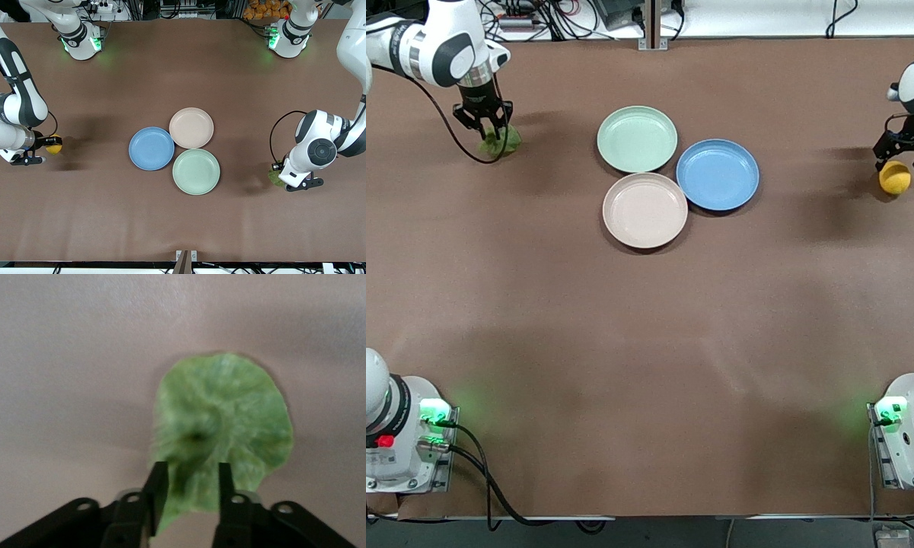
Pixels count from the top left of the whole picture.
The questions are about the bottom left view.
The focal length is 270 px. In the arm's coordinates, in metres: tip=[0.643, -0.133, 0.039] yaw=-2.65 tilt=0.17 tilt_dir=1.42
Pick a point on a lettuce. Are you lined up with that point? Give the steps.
Lettuce: pixel (224, 423)
Where the gripper would land: (195, 472)
Error right in the picture ≈ 0.018 m
Error up in the picture ≈ 0.030 m
Picture right, in the arm's axes = (cos(yaw), sin(yaw)) = (cos(-2.65), sin(-2.65)) = (-0.882, -0.472)
Picture up, in the arm's axes = (-sin(yaw), cos(yaw)) = (0.472, -0.882)
Move = error right · picture right + error up · picture up = 0.018 · (-0.882, -0.472) + 0.030 · (0.472, -0.882) = (-0.002, -0.035) m
Goal = tip + move = (0.643, -0.133) + (-0.002, -0.035) = (0.641, -0.168) m
Distance to move = √((-0.002)² + (-0.035)²) = 0.035 m
Lined up (within 0.02 m)? 0.035 ≥ 0.02, so no
